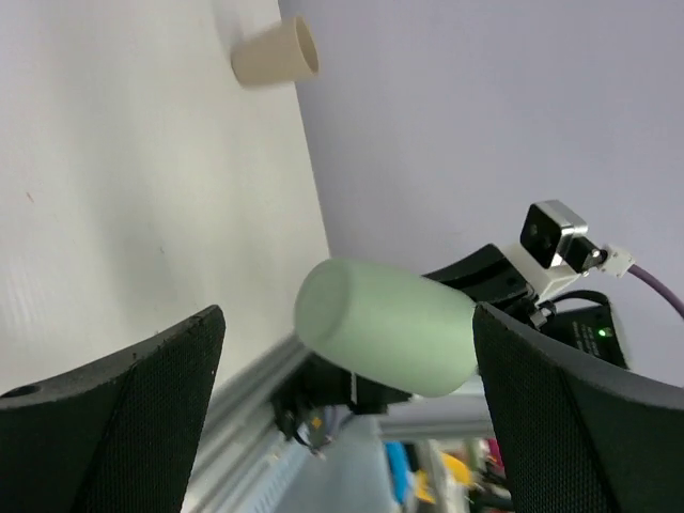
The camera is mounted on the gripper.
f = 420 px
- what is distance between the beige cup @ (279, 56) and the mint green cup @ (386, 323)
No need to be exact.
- 445 millimeters.
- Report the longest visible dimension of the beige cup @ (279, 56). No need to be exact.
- 120 millimeters.
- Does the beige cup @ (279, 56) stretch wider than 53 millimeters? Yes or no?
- Yes.
